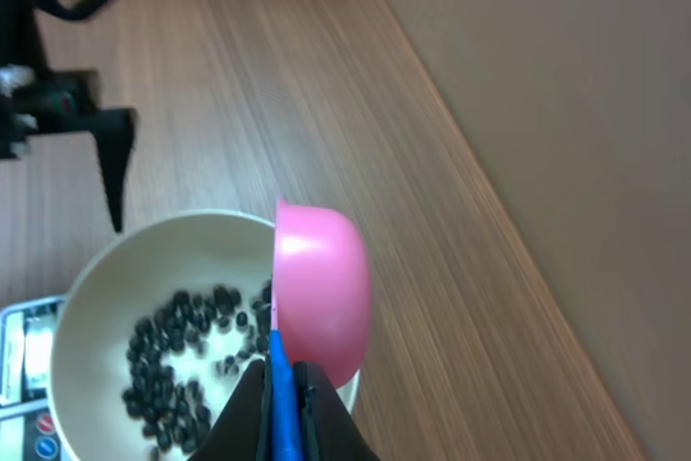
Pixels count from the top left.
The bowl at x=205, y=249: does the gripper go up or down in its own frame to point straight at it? down
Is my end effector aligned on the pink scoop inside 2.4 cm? yes
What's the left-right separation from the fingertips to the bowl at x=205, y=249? 5.8 cm left
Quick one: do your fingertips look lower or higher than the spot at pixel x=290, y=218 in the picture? lower
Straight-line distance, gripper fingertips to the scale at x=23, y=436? approx. 26.0 cm
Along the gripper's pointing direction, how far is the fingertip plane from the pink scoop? approx. 3.8 cm
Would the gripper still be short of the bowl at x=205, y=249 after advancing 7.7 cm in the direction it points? yes
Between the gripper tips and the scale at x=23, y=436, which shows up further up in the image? the gripper tips
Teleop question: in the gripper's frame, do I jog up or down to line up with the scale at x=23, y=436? down
